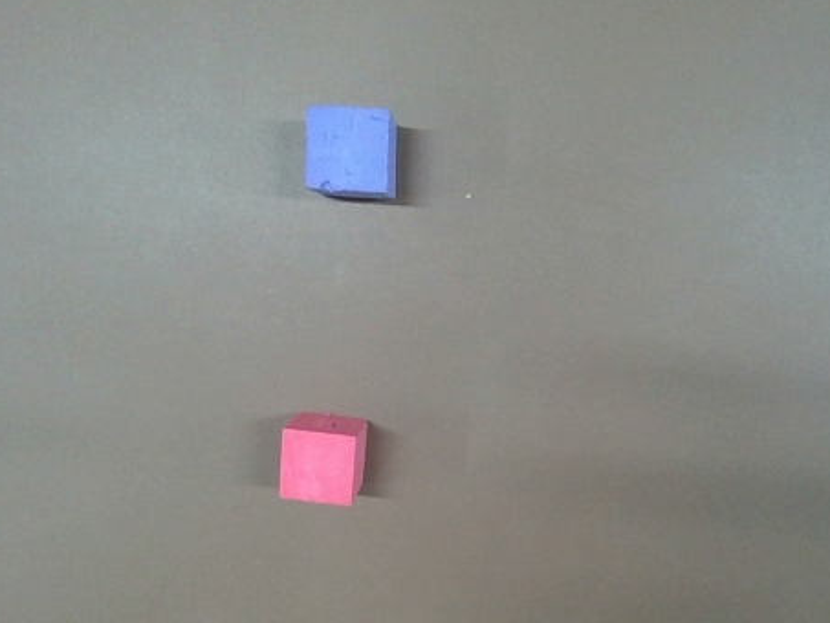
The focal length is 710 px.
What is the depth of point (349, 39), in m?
0.558
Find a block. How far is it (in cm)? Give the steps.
Pixel: (350, 156)
Edges: (306, 153), (396, 153)
Span in the image = 396 - 306 = 90 px
True span ≈ 6.6 cm
Depth = focal length × true span / span in the image = 710 × 6.6 / 90 = 52.1 cm
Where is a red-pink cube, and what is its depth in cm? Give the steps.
Pixel: (323, 448)
Edges: (319, 501), (326, 415)
Span in the image = √((326 - 319)² + (501 - 415)²) = 86 px
True span ≈ 7.2 cm
Depth = focal length × true span / span in the image = 710 × 7.2 / 86 = 59.4 cm
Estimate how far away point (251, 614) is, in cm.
66.6
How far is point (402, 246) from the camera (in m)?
0.591
